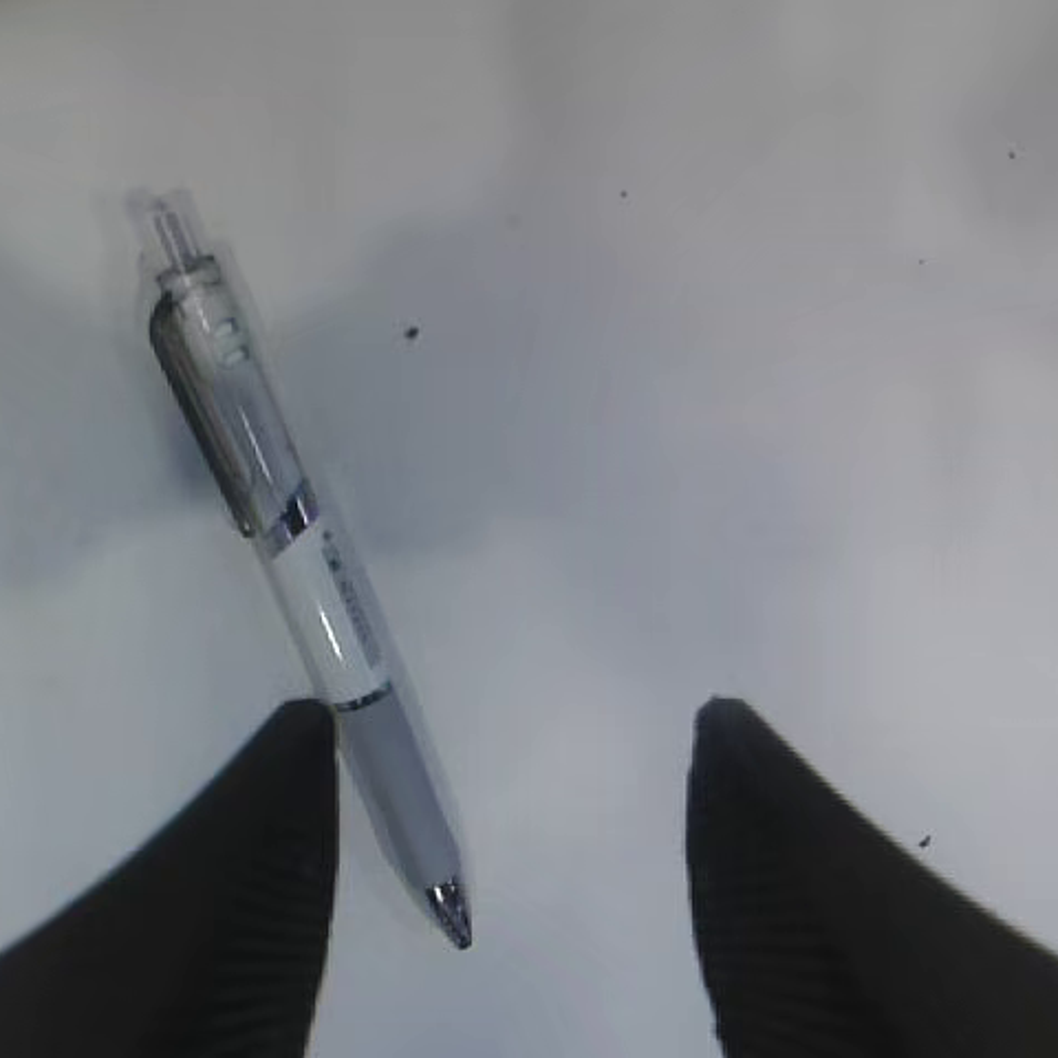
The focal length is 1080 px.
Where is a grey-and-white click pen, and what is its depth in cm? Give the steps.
Pixel: (307, 585)
Endpoints: (140, 203), (470, 925)
Size in the image = √((470 − 140)² + (925 − 203)²) = 794 px
Actual size ≈ 14.9 cm
Depth = focal length × actual size ÷ size in the image = 1080 × 14.9 ÷ 794 = 20.3 cm
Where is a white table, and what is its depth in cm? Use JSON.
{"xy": [849, 439], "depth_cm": 24.4}
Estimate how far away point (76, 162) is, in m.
0.187
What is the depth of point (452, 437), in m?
0.212
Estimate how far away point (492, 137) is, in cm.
21.3
